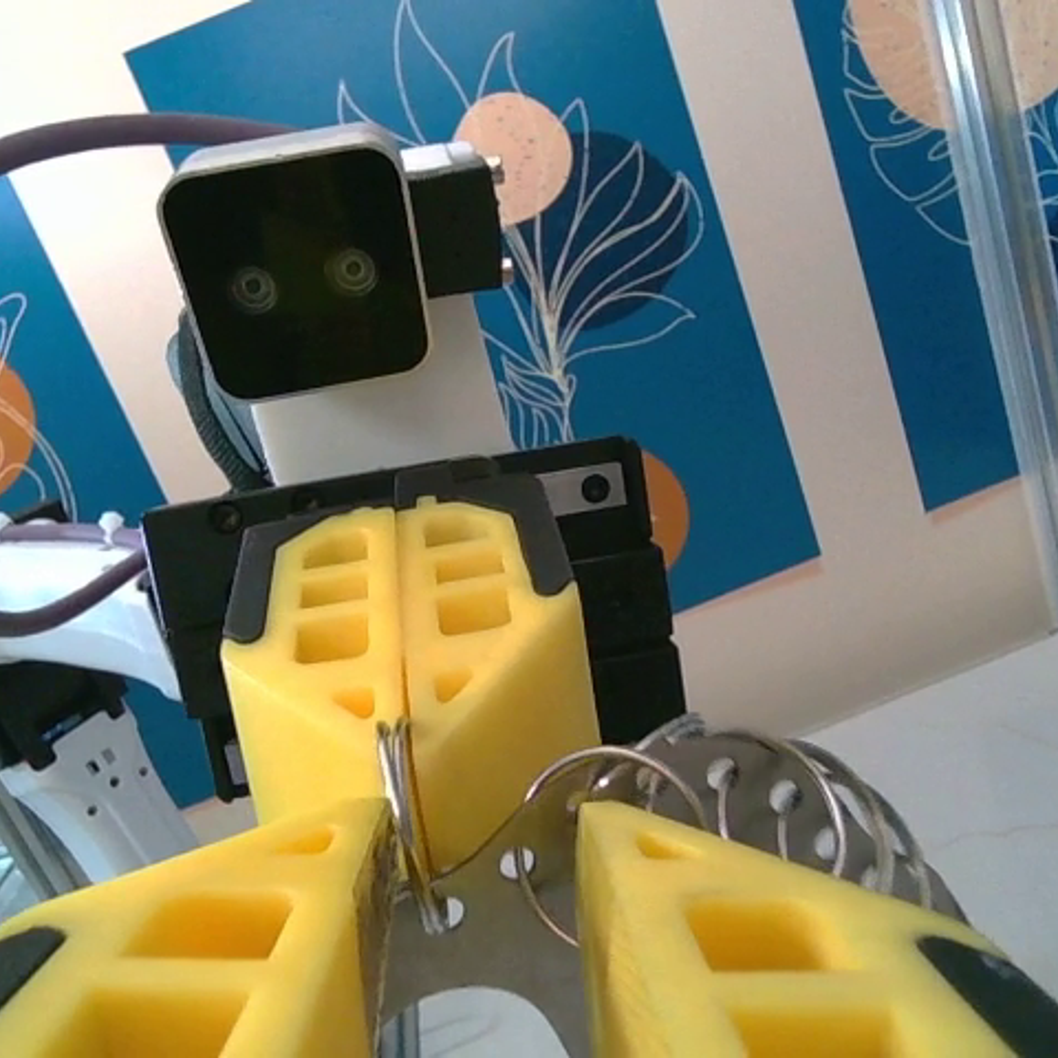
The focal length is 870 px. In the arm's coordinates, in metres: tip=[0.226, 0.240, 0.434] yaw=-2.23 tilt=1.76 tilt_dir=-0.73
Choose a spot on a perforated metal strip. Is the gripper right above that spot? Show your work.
Perforated metal strip: at (501, 926)
Spot straight below the gripper: (505, 883)
Error right in the image ≈ -0.002 m
Error up in the image ≈ -0.001 m
Image right, in the arm's axes = (cos(yaw), sin(yaw)) = (cos(-2.23), sin(-2.23)) = (-0.612, -0.790)
Image up, in the arm's axes = (-sin(yaw), cos(yaw)) = (0.790, -0.612)
Move = error right × image right + error up × image up = -0.002 × (-0.612, -0.790) + (-0.001) × (0.790, -0.612) = (0.000, 0.002) m
Goal = tip + move = (0.226, 0.240) + (0.000, 0.002) = (0.226, 0.242) m
Length of the move = √(0.000² + 0.002²) = 0.002 m
Lined up (within 0.02 m)? 0.002 < 0.02, so yes
